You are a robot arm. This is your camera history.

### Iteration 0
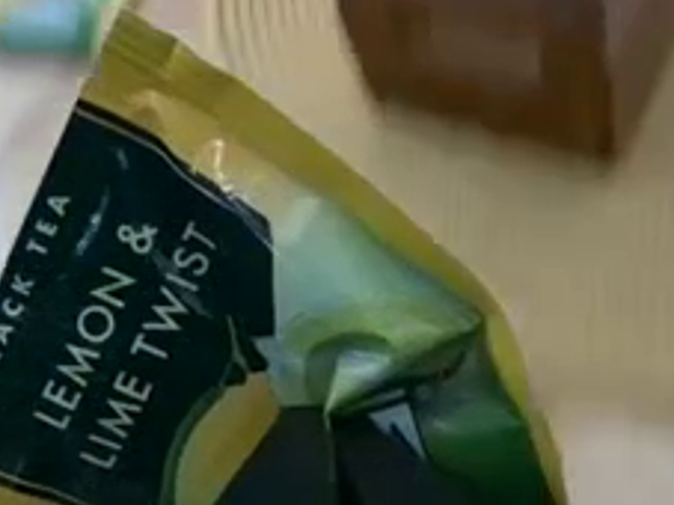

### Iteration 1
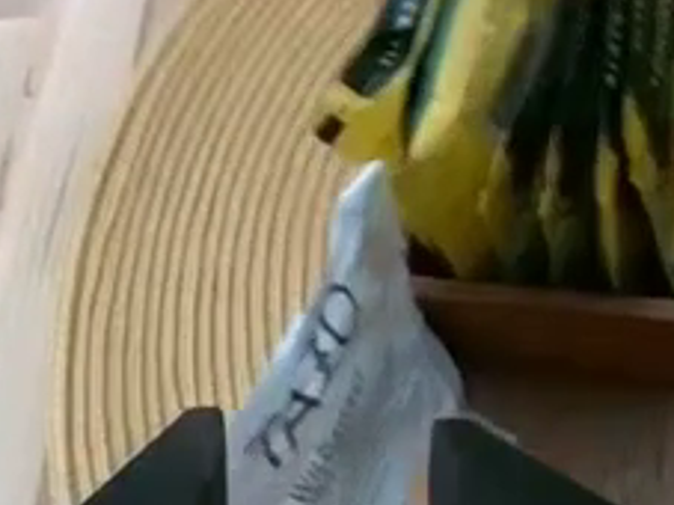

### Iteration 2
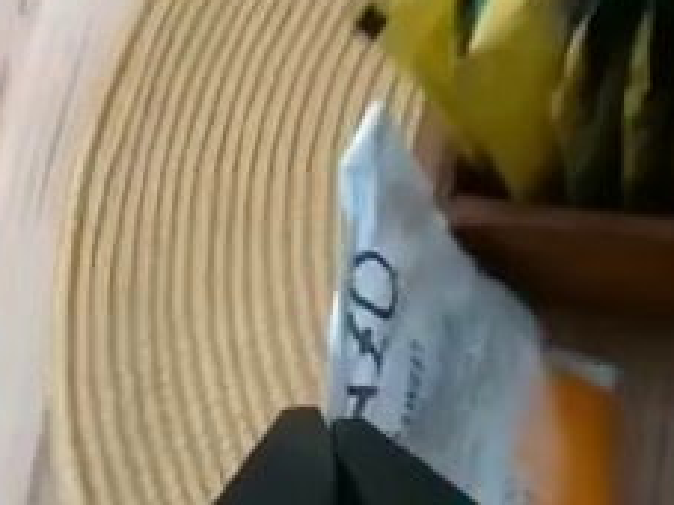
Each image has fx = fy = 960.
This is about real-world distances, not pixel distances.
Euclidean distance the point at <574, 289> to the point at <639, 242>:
3 centimeters
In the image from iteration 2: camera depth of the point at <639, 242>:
16 centimeters
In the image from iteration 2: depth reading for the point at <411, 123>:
23 centimeters
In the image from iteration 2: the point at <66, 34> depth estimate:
28 centimeters
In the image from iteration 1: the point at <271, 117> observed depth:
28 centimeters
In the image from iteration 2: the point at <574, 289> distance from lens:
19 centimeters
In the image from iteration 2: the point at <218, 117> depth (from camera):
25 centimeters
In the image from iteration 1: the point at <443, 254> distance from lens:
18 centimeters
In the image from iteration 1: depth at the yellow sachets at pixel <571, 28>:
16 centimeters
